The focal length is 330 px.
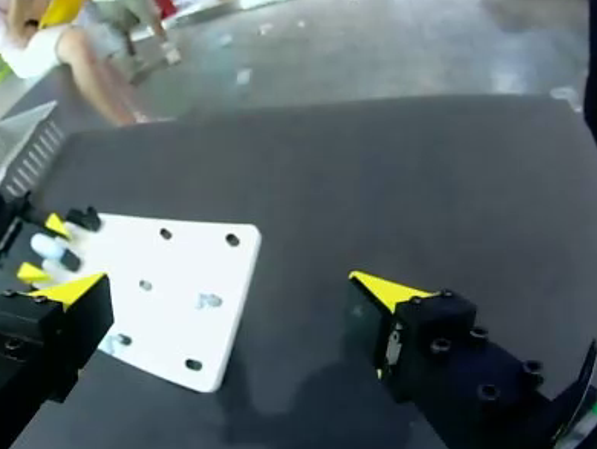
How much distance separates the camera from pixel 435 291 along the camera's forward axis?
236 mm

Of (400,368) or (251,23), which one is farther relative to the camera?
(251,23)

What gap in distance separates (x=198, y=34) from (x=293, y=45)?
110.6 cm

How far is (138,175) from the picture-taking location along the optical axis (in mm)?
396

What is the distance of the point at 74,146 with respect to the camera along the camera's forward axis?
1.613 ft

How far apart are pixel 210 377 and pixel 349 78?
5.160 feet

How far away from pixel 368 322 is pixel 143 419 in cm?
24.6

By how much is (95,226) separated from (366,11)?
220.5cm

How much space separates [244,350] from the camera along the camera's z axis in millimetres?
252

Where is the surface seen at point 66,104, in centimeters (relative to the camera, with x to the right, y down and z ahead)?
(-90.6, -44.4, 97.3)

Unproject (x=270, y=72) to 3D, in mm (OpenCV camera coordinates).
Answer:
(-146, -867, 1718)

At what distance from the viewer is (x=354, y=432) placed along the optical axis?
7.84 inches

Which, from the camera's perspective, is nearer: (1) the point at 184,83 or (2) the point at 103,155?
(2) the point at 103,155

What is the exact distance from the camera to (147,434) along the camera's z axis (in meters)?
0.220

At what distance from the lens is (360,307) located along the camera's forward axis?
0.108 metres

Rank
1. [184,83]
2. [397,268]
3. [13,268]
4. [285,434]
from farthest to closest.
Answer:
[184,83], [13,268], [397,268], [285,434]

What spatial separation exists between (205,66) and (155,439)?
2218 millimetres

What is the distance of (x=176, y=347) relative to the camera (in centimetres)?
25.6

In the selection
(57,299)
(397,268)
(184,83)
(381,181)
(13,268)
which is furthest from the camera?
(184,83)

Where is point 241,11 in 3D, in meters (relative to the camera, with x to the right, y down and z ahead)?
(-0.456, -1.873, 2.393)

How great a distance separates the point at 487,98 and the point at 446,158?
4.21 inches

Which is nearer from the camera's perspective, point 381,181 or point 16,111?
point 381,181

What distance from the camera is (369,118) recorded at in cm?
34.7
